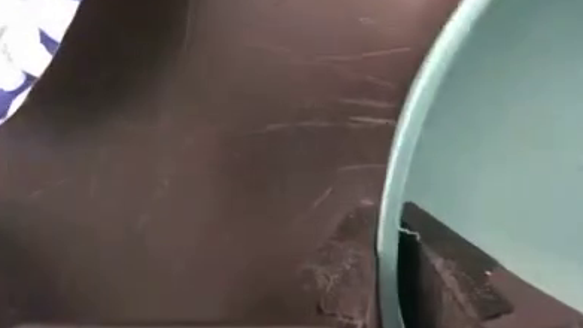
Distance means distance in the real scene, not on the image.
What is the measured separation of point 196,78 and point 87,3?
4.3 centimetres

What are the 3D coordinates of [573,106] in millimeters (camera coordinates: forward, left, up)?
(117, -73, 15)

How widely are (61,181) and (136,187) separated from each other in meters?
0.027

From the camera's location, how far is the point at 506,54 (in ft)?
0.348

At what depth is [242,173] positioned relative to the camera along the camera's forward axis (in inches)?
6.65

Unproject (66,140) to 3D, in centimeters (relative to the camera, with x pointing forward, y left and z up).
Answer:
(17.6, 7.7, 0.8)

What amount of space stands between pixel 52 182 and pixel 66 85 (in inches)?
1.38

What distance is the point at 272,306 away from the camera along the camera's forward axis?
0.178 meters

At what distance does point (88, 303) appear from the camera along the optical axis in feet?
0.618

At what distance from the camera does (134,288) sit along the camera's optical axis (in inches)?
7.25

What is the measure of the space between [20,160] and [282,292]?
10.4cm

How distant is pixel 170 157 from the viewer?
172 mm

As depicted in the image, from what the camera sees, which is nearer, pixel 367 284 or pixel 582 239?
pixel 367 284

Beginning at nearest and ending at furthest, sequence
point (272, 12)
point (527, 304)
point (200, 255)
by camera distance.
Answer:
point (527, 304), point (272, 12), point (200, 255)

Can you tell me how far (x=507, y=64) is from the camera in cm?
10.8

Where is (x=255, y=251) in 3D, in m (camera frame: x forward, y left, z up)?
(0.174, 0.012, -0.030)

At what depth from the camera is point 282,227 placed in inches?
6.73

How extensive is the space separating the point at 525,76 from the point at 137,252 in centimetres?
14.1

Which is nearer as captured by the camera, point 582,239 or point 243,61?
point 582,239

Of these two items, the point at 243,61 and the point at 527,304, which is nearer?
the point at 527,304

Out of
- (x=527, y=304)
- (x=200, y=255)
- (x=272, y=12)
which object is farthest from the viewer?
(x=200, y=255)

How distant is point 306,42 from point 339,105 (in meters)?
0.023

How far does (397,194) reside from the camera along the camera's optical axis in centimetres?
9.7
